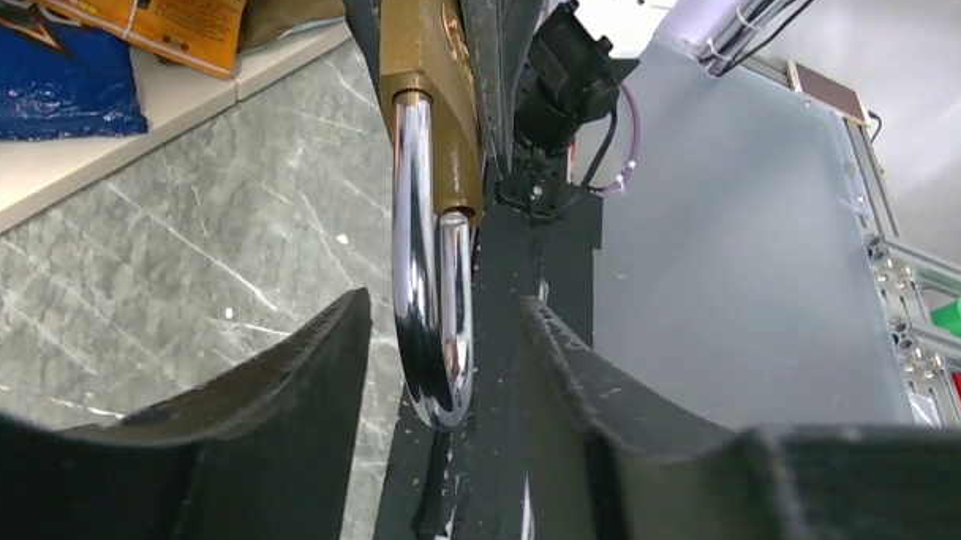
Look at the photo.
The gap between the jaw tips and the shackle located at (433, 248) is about 33 mm.
